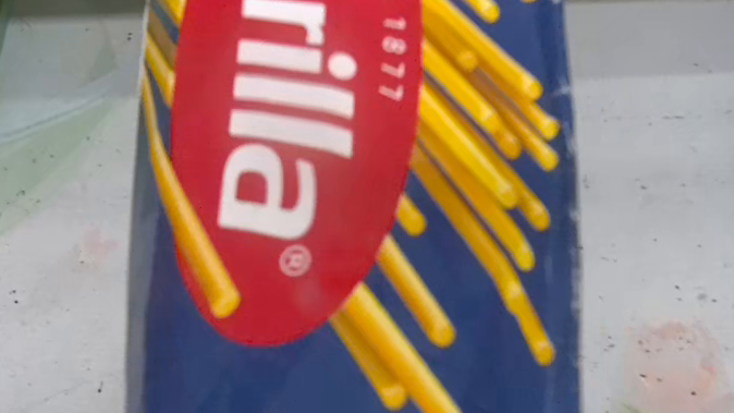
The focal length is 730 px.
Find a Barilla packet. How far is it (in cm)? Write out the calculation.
Pixel: (302, 153)
Endpoints: (132, 301), (575, 314)
Apparent size = sqrt((575 - 132)**2 + (314 - 301)**2) = 443 px
Physical size ~ 4.6 cm
Depth = focal length * physical size / apparent size = 730 * 4.6 / 443 = 7.6 cm
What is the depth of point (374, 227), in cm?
7.3
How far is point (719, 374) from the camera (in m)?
0.30
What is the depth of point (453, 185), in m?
0.07
